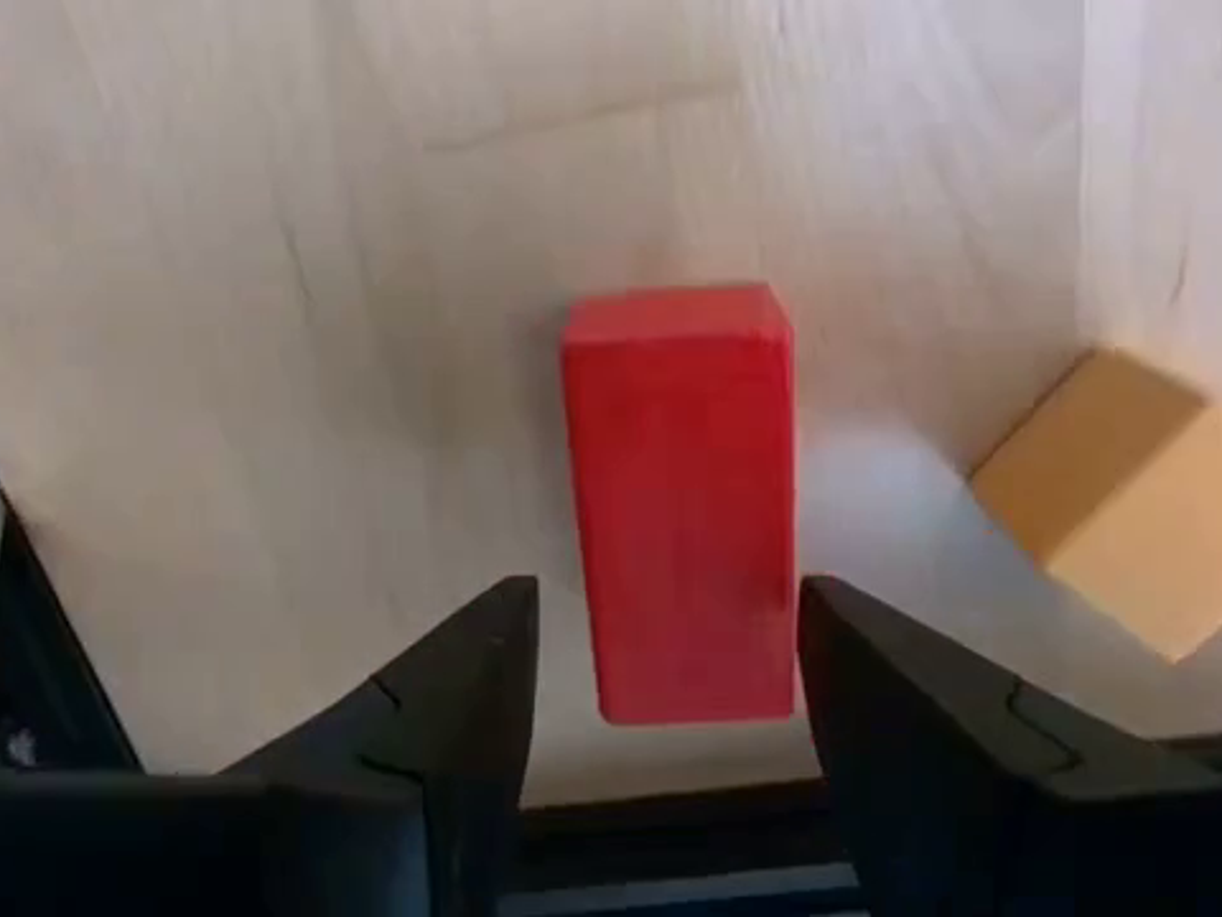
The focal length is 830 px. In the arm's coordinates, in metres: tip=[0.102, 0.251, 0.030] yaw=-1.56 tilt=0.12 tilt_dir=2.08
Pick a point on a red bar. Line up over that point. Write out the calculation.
Red bar: at (681, 500)
Going straight down, the gripper lands at: (670, 586)
Offset right in the image ~ 0.001 m
Offset up in the image ~ 0.013 m
Image right, in the arm's axes = (cos(yaw), sin(yaw)) = (cos(-1.56), sin(-1.56)) = (0.011, -1.000)
Image up, in the arm's axes = (-sin(yaw), cos(yaw)) = (1.000, 0.011)
Move = offset right * image right + offset up * image up = 0.001 * (0.011, -1.000) + 0.013 * (1.000, 0.011) = (0.013, -0.001) m
New position = tip + move = (0.102, 0.251) + (0.013, -0.001) = (0.115, 0.250) m
Distance to move = sqrt(0.013**2 + (-0.001)**2) = 0.013 m
Lined up before moving (within 0.02 m)? 0.013 < 0.02, so yes
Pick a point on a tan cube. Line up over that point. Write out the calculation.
Tan cube: at (1162, 500)
Going straight down, the gripper lands at: (670, 586)
Offset right in the image ~ 0.060 m
Offset up in the image ~ 0.015 m
Image right, in the arm's axes = (cos(yaw), sin(yaw)) = (cos(-1.56), sin(-1.56)) = (0.011, -1.000)
Image up, in the arm's axes = (-sin(yaw), cos(yaw)) = (1.000, 0.011)
Move = offset right * image right + offset up * image up = 0.060 * (0.011, -1.000) + 0.015 * (1.000, 0.011) = (0.016, -0.060) m
New position = tip + move = (0.102, 0.251) + (0.016, -0.060) = (0.118, 0.191) m
Distance to move = sqrt(0.016**2 + (-0.060)**2) = 0.062 m
Lined up before moving (within 0.02 m)? 0.062 >= 0.02, so no
